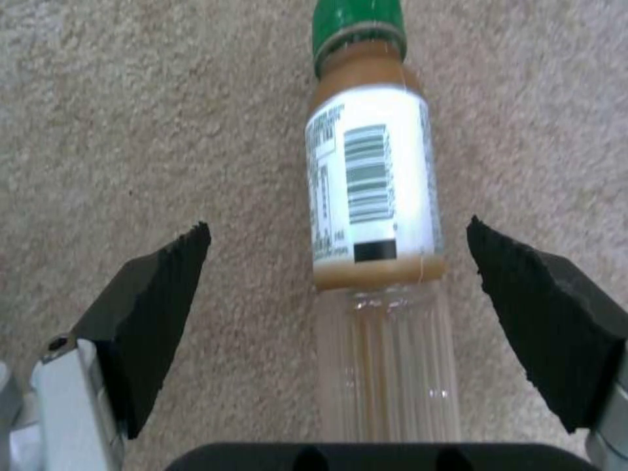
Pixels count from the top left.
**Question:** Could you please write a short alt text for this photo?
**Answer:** Bottle on carpet between gripper fingers

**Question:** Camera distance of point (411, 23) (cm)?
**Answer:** 16.6 cm

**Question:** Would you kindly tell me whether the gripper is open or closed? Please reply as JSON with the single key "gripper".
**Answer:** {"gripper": "open"}

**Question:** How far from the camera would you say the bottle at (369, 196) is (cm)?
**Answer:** 10.5 cm

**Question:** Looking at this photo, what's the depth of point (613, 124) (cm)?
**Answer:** 16.3 cm

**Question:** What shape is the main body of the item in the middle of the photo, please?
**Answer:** Roughly cylindrical

